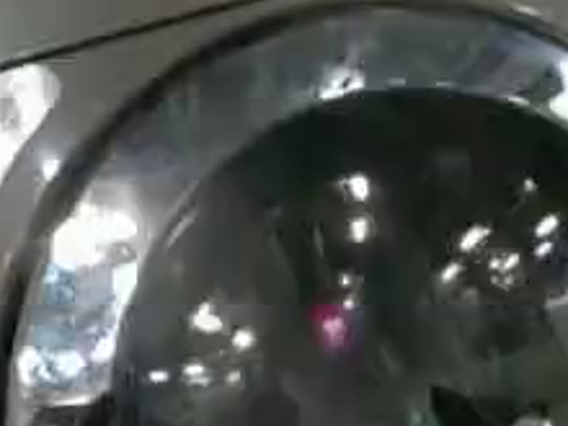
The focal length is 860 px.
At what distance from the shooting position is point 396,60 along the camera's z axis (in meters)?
0.594

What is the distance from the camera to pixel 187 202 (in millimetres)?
550

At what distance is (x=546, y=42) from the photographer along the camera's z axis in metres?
0.629

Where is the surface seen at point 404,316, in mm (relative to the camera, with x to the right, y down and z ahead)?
(83, 72, 601)

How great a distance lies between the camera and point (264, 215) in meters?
0.583

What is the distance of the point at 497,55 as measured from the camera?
2.010 feet

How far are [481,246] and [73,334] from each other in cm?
29.0

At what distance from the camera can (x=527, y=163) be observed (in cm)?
61.6

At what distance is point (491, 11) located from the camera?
0.631 m

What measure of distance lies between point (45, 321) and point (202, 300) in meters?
0.103

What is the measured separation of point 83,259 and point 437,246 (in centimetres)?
24.7

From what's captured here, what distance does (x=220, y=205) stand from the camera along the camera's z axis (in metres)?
0.564

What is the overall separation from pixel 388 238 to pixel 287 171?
0.087m

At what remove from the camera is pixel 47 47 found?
57.4 centimetres

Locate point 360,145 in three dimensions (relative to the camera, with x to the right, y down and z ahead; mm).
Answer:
(52, -47, 596)

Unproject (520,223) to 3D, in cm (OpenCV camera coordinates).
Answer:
(16.8, 0.7, 61.8)

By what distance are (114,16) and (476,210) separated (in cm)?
28.9
